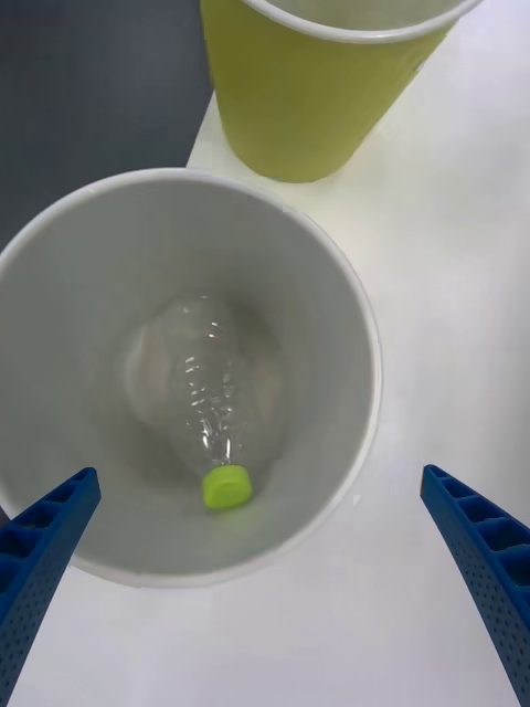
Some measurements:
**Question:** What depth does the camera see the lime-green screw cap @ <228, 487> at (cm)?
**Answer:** Around 29.8 centimeters.

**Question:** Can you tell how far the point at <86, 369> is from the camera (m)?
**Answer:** Around 0.340 meters.

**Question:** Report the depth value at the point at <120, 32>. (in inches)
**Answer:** It's 18.4 inches away.

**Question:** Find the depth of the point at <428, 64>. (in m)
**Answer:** Depth: 0.484 meters.

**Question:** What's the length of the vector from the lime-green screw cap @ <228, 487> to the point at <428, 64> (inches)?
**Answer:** I'd say 19.8 inches.

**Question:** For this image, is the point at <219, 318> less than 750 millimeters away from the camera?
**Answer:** yes

